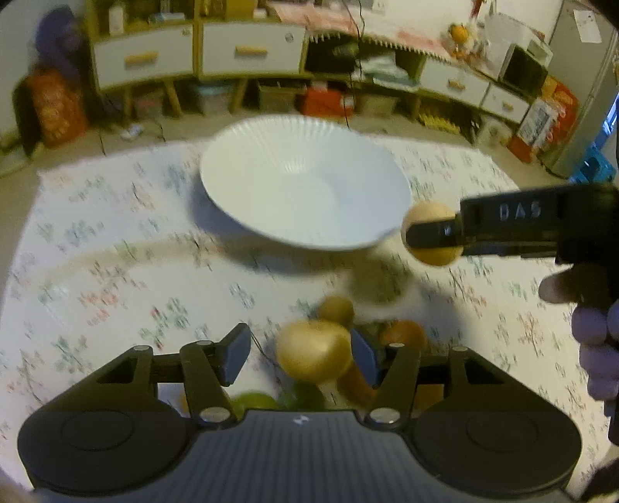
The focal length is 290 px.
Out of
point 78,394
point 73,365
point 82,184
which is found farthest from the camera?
point 82,184

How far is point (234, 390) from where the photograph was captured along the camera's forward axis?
18.0 cm

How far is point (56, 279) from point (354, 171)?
13.07 inches

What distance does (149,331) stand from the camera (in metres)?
0.192

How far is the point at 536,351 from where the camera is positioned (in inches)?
8.76

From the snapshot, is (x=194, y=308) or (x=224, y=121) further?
(x=224, y=121)

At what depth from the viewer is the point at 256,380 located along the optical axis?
7.38 inches

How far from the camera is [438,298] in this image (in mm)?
247

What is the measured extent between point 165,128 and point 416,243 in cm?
107.4

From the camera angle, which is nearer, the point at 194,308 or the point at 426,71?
the point at 194,308

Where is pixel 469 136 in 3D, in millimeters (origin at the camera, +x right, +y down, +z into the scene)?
(953, -725, 1300)

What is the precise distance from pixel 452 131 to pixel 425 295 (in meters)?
1.508

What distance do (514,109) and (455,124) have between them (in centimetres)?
46.8

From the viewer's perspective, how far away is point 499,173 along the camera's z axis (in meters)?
0.450

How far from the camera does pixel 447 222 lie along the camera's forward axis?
15.2 centimetres

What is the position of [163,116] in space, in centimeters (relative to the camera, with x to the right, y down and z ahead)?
(-55.6, -60.2, 96.2)

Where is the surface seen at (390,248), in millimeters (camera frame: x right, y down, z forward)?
(88, -17, 274)

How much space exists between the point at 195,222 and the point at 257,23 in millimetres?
909

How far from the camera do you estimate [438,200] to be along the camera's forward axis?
1.113ft

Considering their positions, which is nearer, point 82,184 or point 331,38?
point 82,184

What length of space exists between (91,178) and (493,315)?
481mm

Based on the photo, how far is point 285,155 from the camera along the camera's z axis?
31.9 cm

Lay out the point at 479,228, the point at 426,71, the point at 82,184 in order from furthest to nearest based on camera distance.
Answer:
the point at 426,71
the point at 82,184
the point at 479,228
